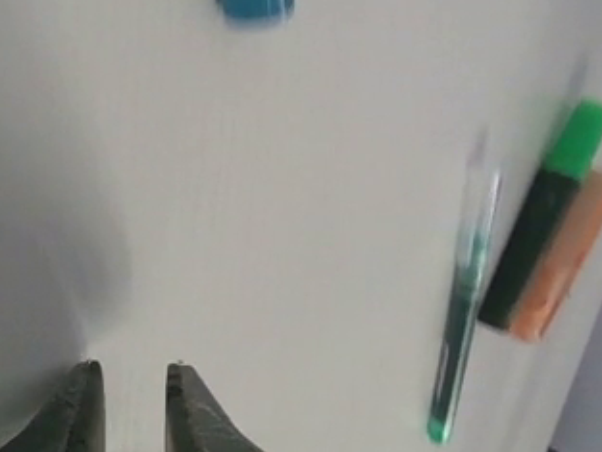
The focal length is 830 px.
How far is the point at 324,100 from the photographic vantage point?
18.6 cm

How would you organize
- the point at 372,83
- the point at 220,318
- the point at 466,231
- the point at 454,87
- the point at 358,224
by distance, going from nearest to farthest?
the point at 220,318 → the point at 372,83 → the point at 358,224 → the point at 454,87 → the point at 466,231

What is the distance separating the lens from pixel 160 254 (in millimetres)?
150

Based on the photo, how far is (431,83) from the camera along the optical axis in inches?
9.35

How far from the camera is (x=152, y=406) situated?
0.167 meters

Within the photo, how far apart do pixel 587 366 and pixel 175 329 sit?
736 mm

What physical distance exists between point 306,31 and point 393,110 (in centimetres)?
5.7

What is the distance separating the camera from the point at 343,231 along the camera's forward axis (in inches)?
8.69

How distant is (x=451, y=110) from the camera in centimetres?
25.9

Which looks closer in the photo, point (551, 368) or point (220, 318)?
point (220, 318)

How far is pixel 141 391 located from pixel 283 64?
0.230 feet

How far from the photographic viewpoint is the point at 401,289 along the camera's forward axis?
280 mm

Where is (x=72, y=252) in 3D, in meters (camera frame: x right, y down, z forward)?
(-0.037, 0.004, 0.128)

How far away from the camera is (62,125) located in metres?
0.117

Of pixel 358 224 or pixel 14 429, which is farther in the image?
pixel 358 224

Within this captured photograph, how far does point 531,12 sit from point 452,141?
5.6 centimetres

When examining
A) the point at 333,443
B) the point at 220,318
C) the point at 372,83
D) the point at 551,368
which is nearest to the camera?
the point at 220,318

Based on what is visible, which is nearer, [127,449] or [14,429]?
[14,429]

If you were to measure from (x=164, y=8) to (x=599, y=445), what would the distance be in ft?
2.709

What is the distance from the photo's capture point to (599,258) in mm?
639

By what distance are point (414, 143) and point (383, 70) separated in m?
0.039

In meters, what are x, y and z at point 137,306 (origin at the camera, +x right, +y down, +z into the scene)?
(-0.030, 0.015, 0.149)

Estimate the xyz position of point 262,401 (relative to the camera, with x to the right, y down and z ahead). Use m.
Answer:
(-0.010, 0.045, 0.214)
